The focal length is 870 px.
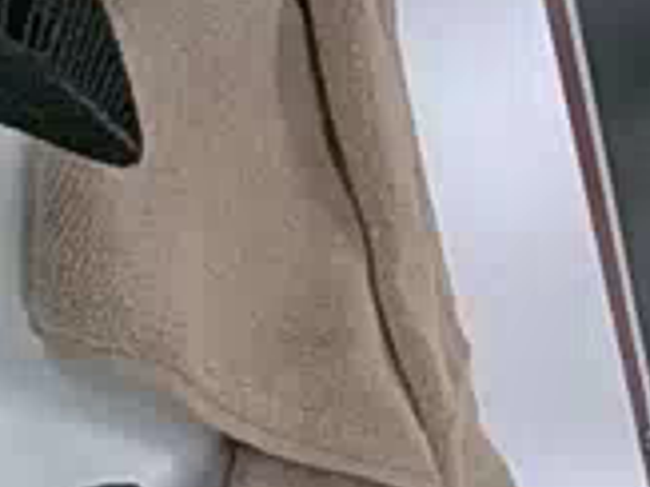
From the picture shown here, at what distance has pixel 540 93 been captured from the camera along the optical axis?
1.832ft

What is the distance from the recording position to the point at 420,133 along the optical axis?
0.444 metres

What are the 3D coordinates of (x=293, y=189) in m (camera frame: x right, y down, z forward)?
(-0.011, -0.020, 0.330)

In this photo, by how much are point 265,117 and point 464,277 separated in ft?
0.600

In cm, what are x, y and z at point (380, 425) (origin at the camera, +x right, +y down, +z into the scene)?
(2.1, 6.8, 32.2)

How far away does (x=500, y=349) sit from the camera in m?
0.494

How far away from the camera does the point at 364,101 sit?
1.072ft

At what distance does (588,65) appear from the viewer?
10.382 feet

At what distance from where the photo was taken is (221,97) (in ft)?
1.022

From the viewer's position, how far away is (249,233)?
31.8 centimetres

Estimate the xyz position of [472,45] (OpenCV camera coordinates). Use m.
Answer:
(0.085, -0.112, 0.495)

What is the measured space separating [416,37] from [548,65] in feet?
0.526

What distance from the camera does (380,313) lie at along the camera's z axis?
344 millimetres

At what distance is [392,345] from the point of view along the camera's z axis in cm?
34.5

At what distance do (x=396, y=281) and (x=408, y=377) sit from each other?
0.040 meters
